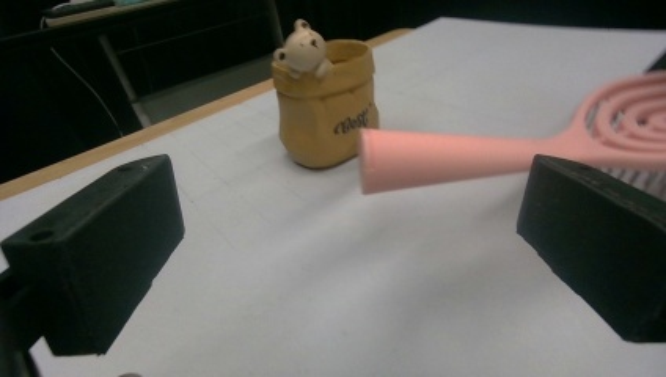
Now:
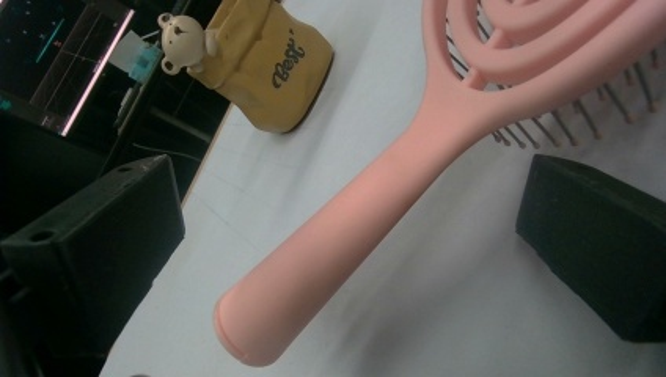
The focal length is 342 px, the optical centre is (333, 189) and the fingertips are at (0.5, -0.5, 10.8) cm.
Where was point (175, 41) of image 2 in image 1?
[305, 47]
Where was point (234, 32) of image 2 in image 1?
[342, 75]
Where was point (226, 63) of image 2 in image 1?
[320, 89]
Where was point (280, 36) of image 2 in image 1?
[362, 102]
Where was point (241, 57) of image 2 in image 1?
[331, 94]
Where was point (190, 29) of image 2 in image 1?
[321, 48]
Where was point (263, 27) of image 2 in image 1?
[358, 87]
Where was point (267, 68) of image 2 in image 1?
[340, 115]
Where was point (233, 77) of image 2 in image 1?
[313, 101]
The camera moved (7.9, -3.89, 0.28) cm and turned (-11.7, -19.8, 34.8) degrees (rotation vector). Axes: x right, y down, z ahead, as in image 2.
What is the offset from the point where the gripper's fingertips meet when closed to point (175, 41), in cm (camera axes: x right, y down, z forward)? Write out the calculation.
Match in image 1: (305, 47)
Lens distortion: small
Corrected for the turn = (305, 47) rotated by (11.7, 19.8, -34.8) degrees = (314, -26)
Shift in x = 314 - 175 = 139 px
Pixels from centre = 314 - 333 = -19 px
Depth = (focal length * move right - pixels from centre * move ahead) / shift = (342 * 7.9 - (-19) * 0.28) / 139 = (2701.8 - (-5.32)) / 139 = 2707.12 / 139 = 19.5 cm
Right of the camera = (x - centre x) * depth / focal length = (175 - 333) * 19.5 / 342 = -9.0 cm
Down from the camera = (y - centre y) * depth / focal length = (41 - 189) * 19.5 / 342 = -8.4 cm
From the fingertips = (right, down, depth) - fingertips = (-9.0, -8.4, 19.5) - (0.5, -0.5, 10.8) = (-9.5, -7.9, 8.7) cm
Between the fingers? no
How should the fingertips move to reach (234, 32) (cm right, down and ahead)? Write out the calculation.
Match in image 1: (342, 75)
Lens distortion: small
Corrected for the turn = (342, 75) rotated by (11.7, 19.8, -34.8) degrees = (364, -31)
Shift in x = 364 - 234 = 130 px
Pixels from centre = 364 - 333 = 31 px
Depth = (focal length * move right - pixels from centre * move ahead) / shift = (342 * 7.9 - 31 * 0.28) / 130 = (2701.8 - 8.68) / 130 = 2693.12 / 130 = 20.7 cm
Right of the camera = (x - centre x) * depth / focal length = (234 - 333) * 20.7 / 342 = -6.0 cm
Down from the camera = (y - centre y) * depth / focal length = (32 - 189) * 20.7 / 342 = -9.5 cm
From the fingertips = (right, down, depth) - fingertips = (-6.0, -9.5, 20.7) - (0.5, -0.5, 10.8) = (-6.5, -9.0, 9.9) cm
Between the fingers? no
